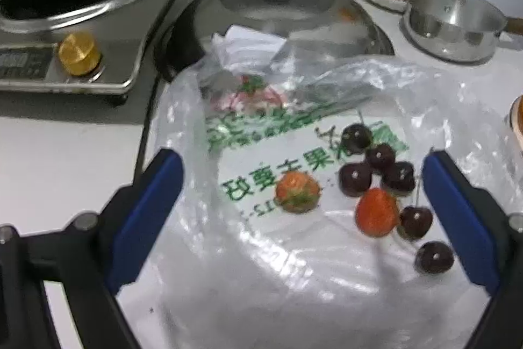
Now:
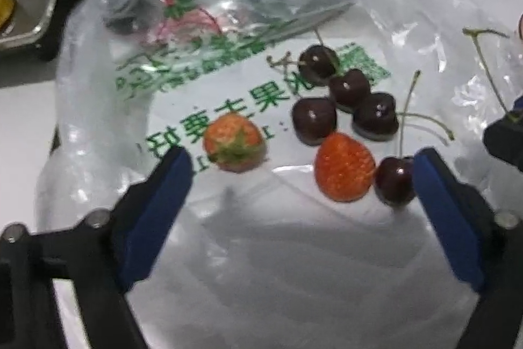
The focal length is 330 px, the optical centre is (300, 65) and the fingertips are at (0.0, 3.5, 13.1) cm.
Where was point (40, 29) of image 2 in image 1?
[129, 84]
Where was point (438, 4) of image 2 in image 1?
[448, 97]
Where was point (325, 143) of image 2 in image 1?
[365, 195]
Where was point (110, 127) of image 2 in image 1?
[209, 175]
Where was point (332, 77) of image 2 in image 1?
[368, 148]
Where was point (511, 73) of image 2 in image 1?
[498, 150]
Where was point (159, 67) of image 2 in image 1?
[232, 129]
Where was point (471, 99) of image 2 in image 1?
[467, 168]
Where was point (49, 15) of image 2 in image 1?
[136, 72]
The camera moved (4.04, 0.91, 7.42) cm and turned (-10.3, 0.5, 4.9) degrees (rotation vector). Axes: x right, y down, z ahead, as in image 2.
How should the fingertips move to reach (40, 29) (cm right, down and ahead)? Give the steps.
Same point in image 1: (129, 84)
Lens distortion: too large to triangulate
Depth ≈ 18.7 cm
Right of the camera ≈ -19.2 cm
Down from the camera ≈ -2.6 cm
Offset = (right, down, depth) − fingertips = (-19.2, -2.6, 18.7) − (0.0, 3.5, 13.1) = (-19.2, -6.1, 5.6) cm
Between the fingers? no
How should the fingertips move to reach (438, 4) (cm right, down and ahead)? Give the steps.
Same point in image 1: (448, 97)
Lens distortion: too large to triangulate
Depth ≈ 22.6 cm
Right of the camera ≈ 10.2 cm
Down from the camera ≈ -4.5 cm
Offset = (right, down, depth) − fingertips = (10.2, -4.5, 22.6) − (0.0, 3.5, 13.1) = (10.2, -8.0, 9.5) cm
Between the fingers? no
